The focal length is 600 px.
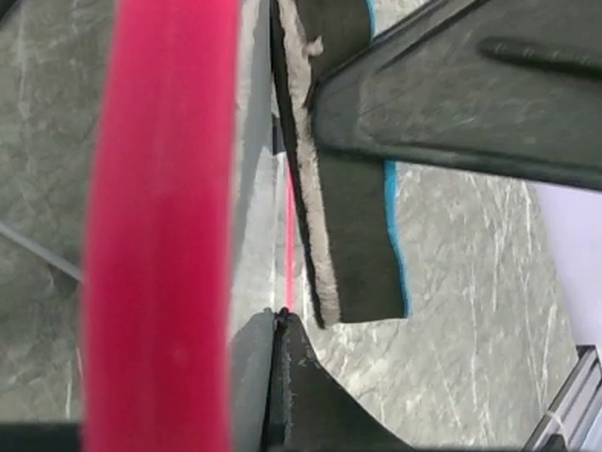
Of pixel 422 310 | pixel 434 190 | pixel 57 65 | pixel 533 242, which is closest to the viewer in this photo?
pixel 57 65

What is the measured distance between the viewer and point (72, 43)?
0.954 feet

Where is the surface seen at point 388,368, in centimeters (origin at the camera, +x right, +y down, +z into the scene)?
(6.4, 10.5, 43.6)

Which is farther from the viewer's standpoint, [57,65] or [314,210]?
[57,65]

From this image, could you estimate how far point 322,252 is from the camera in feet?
0.416

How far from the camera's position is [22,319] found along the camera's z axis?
24.9 cm

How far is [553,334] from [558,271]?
0.396 feet

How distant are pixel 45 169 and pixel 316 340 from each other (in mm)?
196

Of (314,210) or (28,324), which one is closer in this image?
(314,210)

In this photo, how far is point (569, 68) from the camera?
0.375 feet

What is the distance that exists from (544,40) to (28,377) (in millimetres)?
230

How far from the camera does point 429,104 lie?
0.116 metres

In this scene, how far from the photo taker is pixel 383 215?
0.126 meters

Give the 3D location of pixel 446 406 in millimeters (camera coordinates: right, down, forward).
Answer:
(120, 149, 487)

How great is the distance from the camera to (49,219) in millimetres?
266

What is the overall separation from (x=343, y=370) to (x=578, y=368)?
0.466m

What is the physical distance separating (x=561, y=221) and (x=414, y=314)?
0.381m

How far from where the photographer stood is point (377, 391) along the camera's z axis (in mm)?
422

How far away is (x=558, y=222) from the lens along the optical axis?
75.9 cm

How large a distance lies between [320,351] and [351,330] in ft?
0.119

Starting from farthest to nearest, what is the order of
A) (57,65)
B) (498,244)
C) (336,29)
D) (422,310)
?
(498,244) > (422,310) > (57,65) > (336,29)

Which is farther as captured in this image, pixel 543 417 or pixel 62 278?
pixel 543 417

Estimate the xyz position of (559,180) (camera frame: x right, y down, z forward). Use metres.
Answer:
(0.051, -0.009, 0.119)
